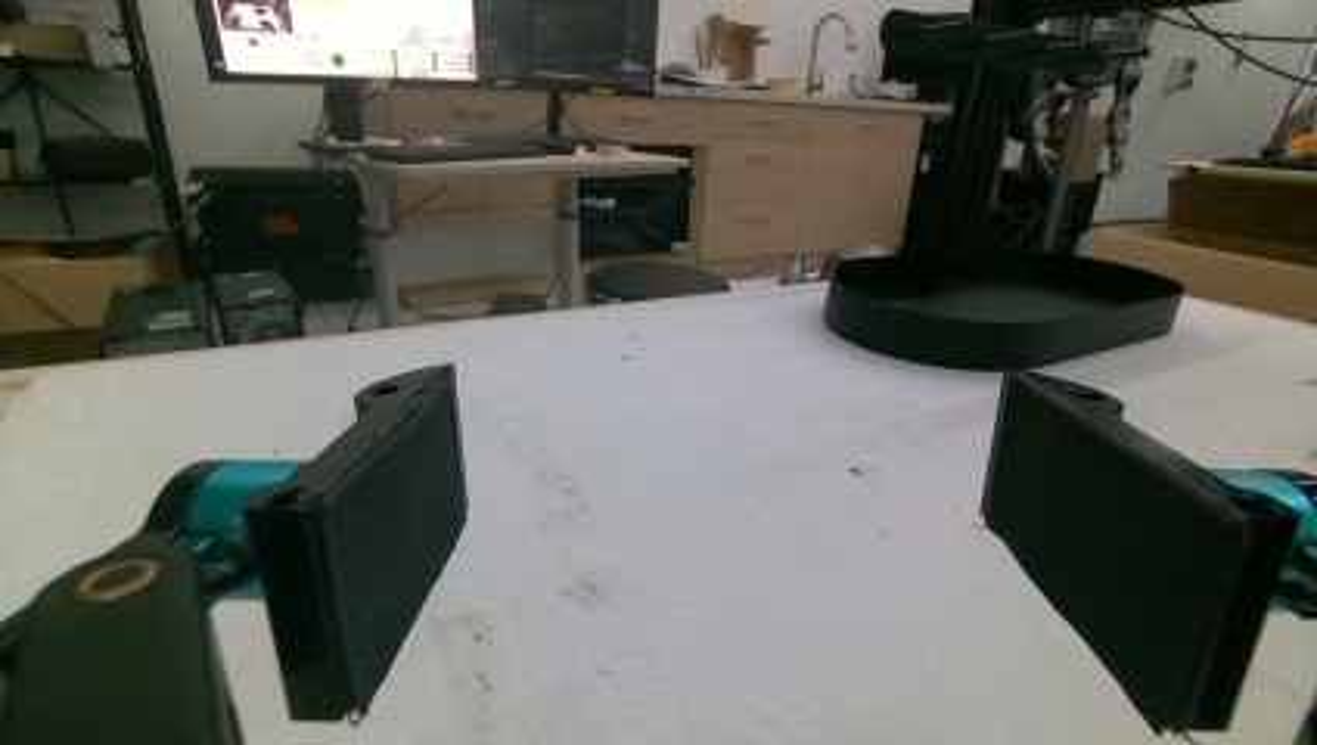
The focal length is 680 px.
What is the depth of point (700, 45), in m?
2.876
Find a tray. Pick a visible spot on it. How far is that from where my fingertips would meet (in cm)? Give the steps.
Where the fingertips would meet: pixel (716, 417), depth ≈ 11.4 cm
Tray: pixel (995, 330), depth ≈ 38.9 cm
Ahead = object depth - fingertip depth = 38.9 - 11.4 = 27.5 cm
Right of the fingertips ≈ 18.5 cm
Down from the fingertips ≈ -3.2 cm
Distance = sqrt(ahead^2 + right^2 + down^2) = sqrt(27.5^2 + 18.5^2 + (-3.2)^2) = 33.3 cm
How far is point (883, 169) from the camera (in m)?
3.203
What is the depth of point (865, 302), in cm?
42.1
